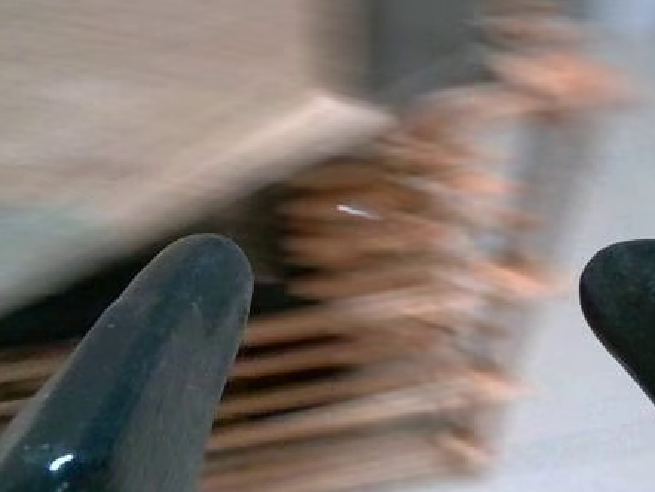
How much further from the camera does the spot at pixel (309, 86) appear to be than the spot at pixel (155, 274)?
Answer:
0.206 m
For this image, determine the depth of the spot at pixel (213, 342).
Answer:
0.086 m
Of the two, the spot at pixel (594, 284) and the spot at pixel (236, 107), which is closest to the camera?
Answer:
The spot at pixel (594, 284)
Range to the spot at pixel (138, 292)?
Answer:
0.079 m
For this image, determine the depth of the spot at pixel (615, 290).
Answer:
0.090 m
